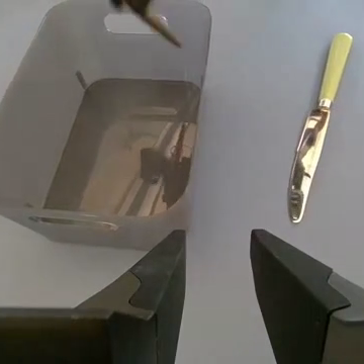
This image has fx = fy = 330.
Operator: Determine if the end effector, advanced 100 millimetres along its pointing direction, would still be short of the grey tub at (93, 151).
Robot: Yep.
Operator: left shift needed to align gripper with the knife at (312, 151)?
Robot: Nope.
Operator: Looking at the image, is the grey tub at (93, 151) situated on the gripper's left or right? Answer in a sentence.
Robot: The lateral correction needed for the grey tub at (93, 151) is to the left.
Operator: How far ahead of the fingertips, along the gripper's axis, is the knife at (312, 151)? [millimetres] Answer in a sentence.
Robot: Moving straight along its axis, the tool tip reaches the level of the knife at (312, 151) after 182 millimetres.
